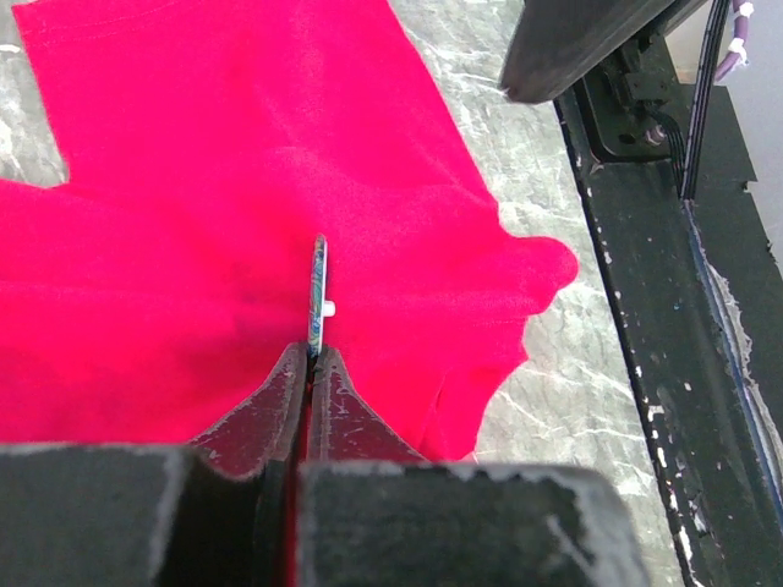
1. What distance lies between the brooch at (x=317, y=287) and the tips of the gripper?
0.8 inches
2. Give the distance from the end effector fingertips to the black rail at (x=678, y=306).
9.3 inches
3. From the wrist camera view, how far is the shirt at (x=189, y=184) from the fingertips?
4.8 inches
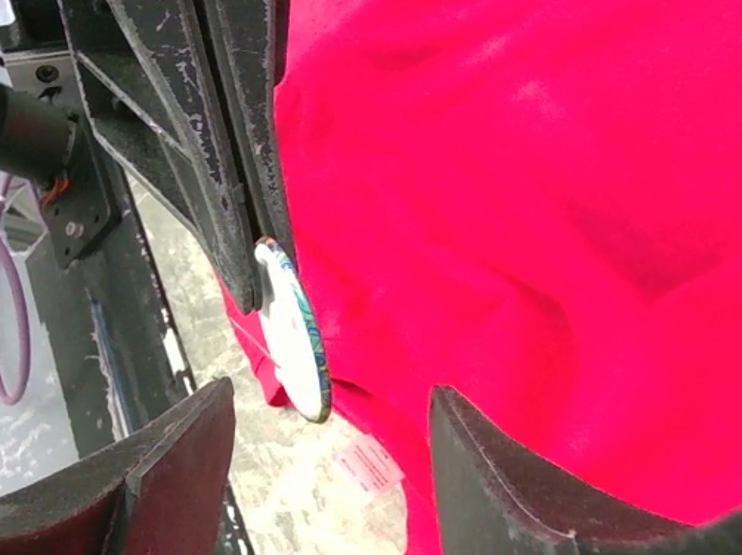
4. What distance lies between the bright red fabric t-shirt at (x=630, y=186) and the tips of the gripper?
7.1 inches
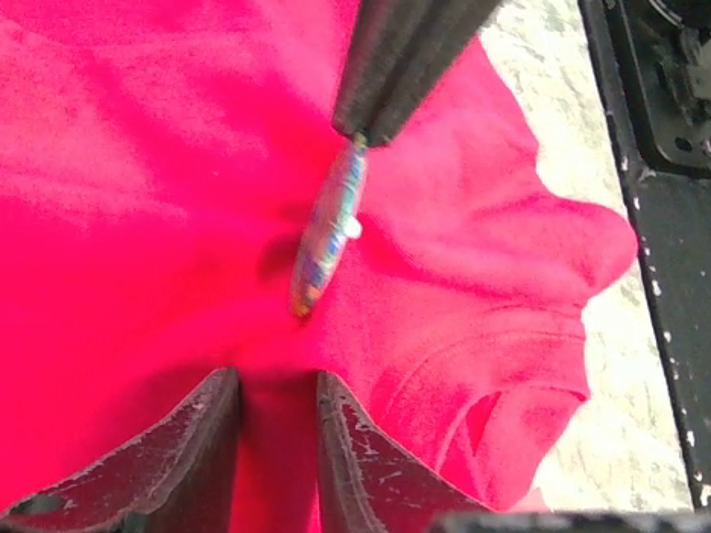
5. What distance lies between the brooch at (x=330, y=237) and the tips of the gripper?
1.4 inches
